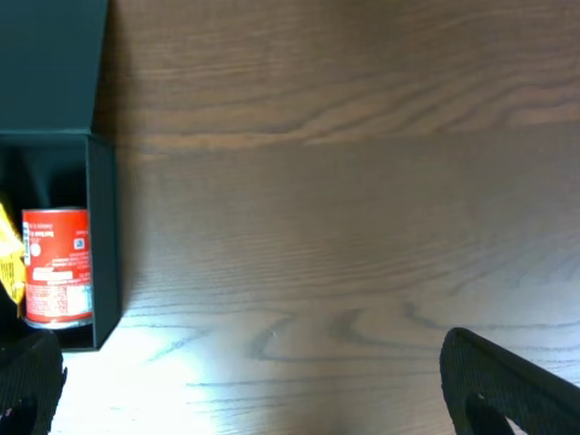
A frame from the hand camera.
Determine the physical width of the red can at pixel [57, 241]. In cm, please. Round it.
Roughly 5cm.
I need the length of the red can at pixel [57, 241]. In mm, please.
Roughly 100mm.
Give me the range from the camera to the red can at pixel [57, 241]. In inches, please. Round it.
Its depth is about 13in.
